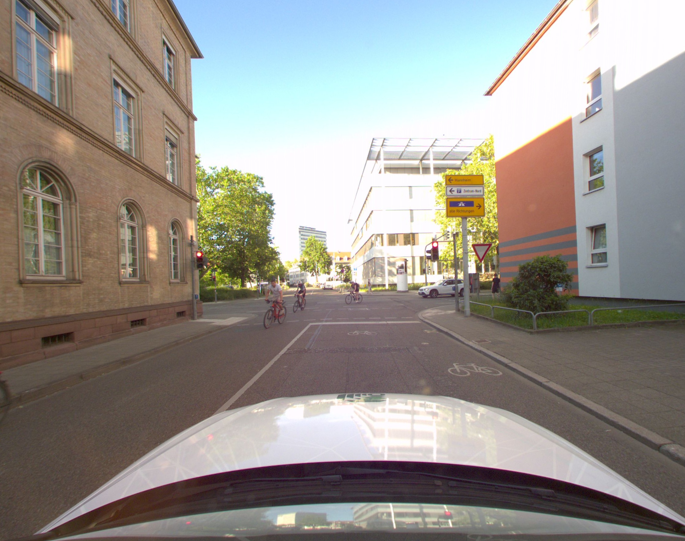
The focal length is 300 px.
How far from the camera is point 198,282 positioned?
15.5 metres

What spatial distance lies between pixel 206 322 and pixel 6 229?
311 inches

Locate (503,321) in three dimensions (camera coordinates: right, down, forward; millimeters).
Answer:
(5011, 1549, 8836)

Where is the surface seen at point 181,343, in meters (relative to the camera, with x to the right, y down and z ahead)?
(-4.75, 2.16, 9.00)

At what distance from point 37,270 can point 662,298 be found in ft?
55.7

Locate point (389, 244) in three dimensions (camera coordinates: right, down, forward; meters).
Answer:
(8.49, -4.45, 51.84)

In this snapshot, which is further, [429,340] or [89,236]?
[89,236]

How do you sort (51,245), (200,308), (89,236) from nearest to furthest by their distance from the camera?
(51,245)
(89,236)
(200,308)

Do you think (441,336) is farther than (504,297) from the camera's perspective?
No

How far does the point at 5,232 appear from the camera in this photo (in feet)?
21.4

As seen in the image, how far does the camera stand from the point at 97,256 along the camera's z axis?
894cm

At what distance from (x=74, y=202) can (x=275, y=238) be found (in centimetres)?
3769

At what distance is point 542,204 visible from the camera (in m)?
13.3

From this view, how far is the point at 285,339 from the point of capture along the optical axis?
8.36m

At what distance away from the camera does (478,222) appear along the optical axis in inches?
1337

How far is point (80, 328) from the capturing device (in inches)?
318

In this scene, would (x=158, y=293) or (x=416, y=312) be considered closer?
(x=158, y=293)

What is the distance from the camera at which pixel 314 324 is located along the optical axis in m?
11.0

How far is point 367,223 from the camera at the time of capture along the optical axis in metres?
55.6

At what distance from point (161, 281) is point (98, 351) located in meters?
4.80

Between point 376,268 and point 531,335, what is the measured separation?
1573 inches

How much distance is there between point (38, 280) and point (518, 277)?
1253 centimetres

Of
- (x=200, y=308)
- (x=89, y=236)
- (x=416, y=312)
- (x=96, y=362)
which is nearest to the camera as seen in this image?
(x=96, y=362)
